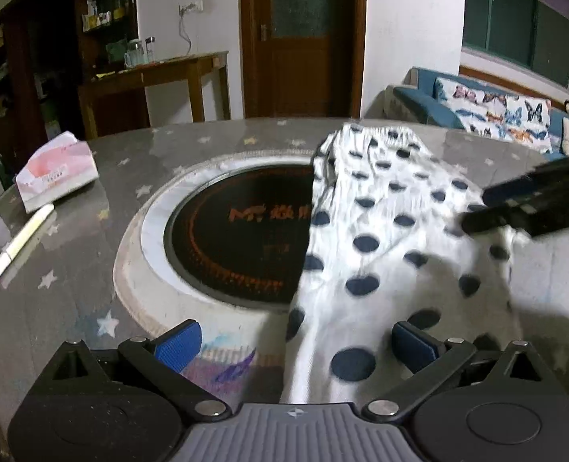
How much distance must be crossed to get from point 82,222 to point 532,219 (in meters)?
0.42

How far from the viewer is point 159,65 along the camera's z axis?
1242 millimetres

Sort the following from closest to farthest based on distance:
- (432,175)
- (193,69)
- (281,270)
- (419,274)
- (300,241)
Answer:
(419,274) < (281,270) < (300,241) < (432,175) < (193,69)

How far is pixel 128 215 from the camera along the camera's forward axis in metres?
0.30

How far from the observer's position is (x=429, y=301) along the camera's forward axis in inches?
6.63

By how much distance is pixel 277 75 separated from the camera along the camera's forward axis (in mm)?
2158

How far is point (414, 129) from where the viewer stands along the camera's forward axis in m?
0.52

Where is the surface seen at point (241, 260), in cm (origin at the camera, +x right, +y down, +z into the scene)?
(-3.5, 2.4, 23.8)

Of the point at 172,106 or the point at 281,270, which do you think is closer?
the point at 281,270

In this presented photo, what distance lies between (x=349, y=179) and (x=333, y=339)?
21.7 cm

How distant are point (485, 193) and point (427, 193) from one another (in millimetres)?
66

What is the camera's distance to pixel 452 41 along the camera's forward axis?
1.65m

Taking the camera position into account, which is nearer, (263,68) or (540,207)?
(540,207)

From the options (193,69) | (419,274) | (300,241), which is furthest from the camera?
(193,69)

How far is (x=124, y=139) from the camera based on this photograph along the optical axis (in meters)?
0.53

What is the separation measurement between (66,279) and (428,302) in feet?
0.97

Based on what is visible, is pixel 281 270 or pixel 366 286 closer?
pixel 366 286

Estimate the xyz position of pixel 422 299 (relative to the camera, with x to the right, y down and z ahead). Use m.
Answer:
(0.087, 0.042, 0.169)

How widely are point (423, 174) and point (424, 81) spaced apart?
6.353ft

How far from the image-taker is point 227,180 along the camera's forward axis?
1.153 ft

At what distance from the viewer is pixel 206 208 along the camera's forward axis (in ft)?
1.00

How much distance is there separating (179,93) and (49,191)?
6.851ft

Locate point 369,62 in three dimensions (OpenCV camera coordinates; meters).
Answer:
(0.603, -1.243, 1.849)
